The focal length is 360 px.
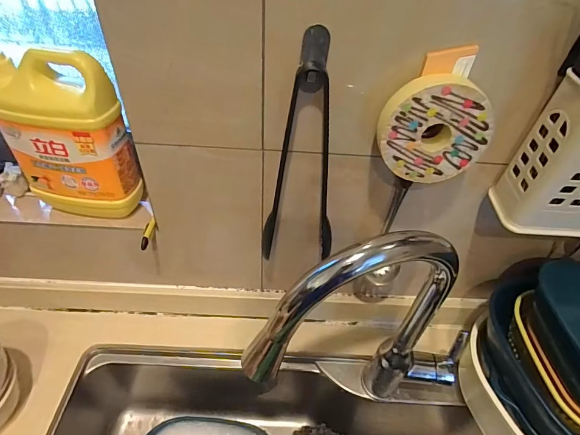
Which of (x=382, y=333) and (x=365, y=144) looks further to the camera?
(x=382, y=333)

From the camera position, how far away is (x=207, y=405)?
74.1 cm

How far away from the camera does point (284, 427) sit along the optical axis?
70.3 centimetres

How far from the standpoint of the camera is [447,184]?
46.2 centimetres

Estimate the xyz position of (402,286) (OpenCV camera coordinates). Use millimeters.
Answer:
(188, 115, 607)

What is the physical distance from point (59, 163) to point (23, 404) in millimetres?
358

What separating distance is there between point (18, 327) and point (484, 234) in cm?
75.3

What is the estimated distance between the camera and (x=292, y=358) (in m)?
0.620

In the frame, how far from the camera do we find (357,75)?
1.210 feet

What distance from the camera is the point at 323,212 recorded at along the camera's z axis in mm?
464

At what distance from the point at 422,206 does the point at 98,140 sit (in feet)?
1.362

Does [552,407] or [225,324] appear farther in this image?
[225,324]

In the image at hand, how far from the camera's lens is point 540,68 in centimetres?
35.4

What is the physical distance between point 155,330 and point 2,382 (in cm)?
21.8

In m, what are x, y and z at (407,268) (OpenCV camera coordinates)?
(0.192, 0.084, 0.598)

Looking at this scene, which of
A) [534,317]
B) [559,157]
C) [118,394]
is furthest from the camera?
[118,394]

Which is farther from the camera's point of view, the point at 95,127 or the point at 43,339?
the point at 43,339

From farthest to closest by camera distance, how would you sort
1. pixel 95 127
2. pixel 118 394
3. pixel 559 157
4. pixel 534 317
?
pixel 118 394
pixel 534 317
pixel 95 127
pixel 559 157

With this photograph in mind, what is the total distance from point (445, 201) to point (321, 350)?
33.2 cm

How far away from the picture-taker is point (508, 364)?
1.584ft

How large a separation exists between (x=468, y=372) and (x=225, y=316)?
0.406 metres

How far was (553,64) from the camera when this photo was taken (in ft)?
1.142

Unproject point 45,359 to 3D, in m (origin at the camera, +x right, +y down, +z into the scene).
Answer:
(-0.386, 0.224, 0.576)
